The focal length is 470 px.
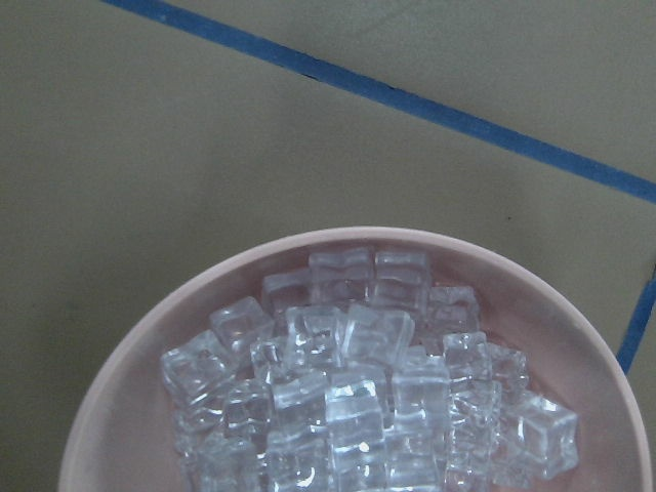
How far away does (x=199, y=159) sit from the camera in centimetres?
24.1

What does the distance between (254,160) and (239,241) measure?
43 millimetres

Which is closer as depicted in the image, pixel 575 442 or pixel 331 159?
pixel 575 442

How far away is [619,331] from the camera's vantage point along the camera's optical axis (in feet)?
0.855

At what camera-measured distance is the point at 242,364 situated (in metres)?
0.205

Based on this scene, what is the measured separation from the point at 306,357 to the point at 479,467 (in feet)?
0.305

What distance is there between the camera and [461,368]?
0.199 m

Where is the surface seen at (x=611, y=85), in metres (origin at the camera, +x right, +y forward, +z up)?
(0.147, 0.246, 0.083)

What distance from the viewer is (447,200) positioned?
24.9 cm

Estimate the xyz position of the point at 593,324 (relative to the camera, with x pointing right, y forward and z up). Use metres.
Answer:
(0.145, 0.260, -0.044)

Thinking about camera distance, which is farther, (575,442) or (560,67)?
(560,67)

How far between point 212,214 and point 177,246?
0.97 inches

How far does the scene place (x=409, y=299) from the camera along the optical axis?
0.193m

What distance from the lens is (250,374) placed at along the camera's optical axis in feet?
0.669

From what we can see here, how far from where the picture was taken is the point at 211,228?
245 millimetres

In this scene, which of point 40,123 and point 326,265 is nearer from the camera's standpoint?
point 326,265

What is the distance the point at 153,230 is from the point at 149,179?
0.026 metres

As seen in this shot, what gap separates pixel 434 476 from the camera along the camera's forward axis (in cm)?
20.5

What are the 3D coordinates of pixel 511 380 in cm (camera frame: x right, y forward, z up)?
(7.8, 20.3, -5.9)

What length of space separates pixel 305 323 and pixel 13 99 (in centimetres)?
18.6

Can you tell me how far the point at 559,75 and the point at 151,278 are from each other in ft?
0.775
